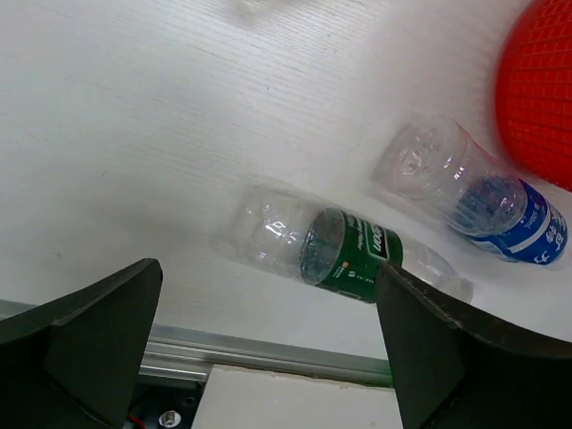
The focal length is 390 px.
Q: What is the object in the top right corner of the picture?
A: A red mesh-like container
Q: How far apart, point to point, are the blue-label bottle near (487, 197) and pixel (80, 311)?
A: approx. 31.4 centimetres
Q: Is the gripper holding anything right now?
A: No, its fingers are apart with nothing gripped between them.
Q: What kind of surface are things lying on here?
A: They are lying on a flat, whitish surface.
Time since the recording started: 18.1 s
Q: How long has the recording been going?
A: 18.1 s
